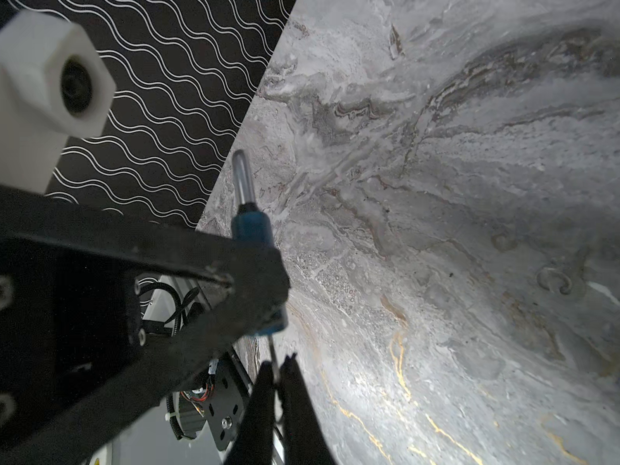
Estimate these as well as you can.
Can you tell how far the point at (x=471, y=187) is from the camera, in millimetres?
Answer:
about 221mm
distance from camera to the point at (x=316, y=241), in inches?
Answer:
about 12.1in
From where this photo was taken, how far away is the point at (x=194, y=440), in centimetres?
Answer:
about 34.2cm
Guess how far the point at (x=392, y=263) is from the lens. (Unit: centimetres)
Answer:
about 24.4cm
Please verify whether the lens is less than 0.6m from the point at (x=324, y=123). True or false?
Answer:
true
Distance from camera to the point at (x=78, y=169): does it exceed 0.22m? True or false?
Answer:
true
